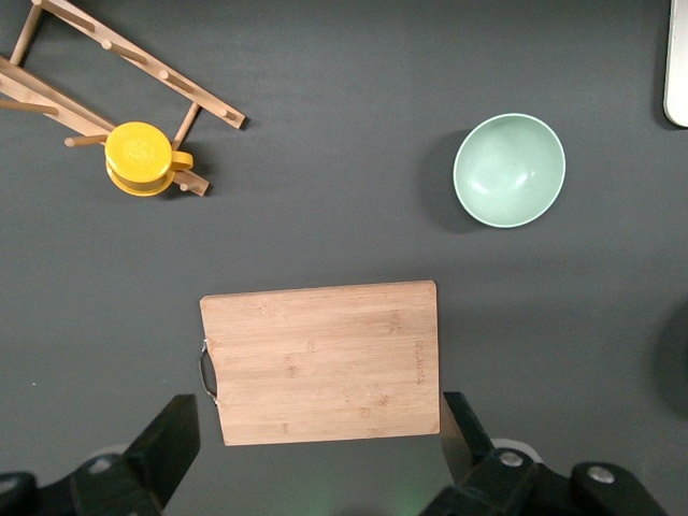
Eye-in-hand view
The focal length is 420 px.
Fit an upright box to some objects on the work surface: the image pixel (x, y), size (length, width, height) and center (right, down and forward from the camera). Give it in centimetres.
light green bowl: [509, 171], [13.4, 12.5, 4.8], [20.4, -11.0, 52.8] cm

